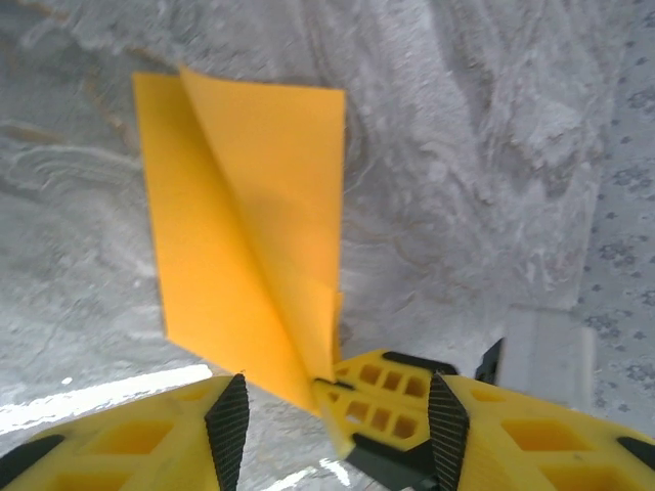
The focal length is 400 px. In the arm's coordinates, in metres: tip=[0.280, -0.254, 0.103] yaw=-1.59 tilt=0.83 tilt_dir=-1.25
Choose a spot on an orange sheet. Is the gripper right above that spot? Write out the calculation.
Orange sheet: pixel (242, 158)
Going straight down, the gripper lands at: (169, 304)
Offset right in the picture ≈ 0.034 m
Offset up in the picture ≈ 0.056 m
Picture right, in the arm's axes = (cos(yaw), sin(yaw)) = (cos(-1.59), sin(-1.59)) = (-0.019, -1.000)
Picture up, in the arm's axes = (-sin(yaw), cos(yaw)) = (1.000, -0.019)
Move = offset right · picture right + offset up · picture up = 0.034 · (-0.019, -1.000) + 0.056 · (1.000, -0.019) = (0.055, -0.035) m
Target = tip + move = (0.280, -0.254) + (0.055, -0.035) = (0.335, -0.289) m
Distance to move = √(0.055² + (-0.035)²) = 0.065 m
Lined up (within 0.02 m)? 0.065 ≥ 0.02, so no
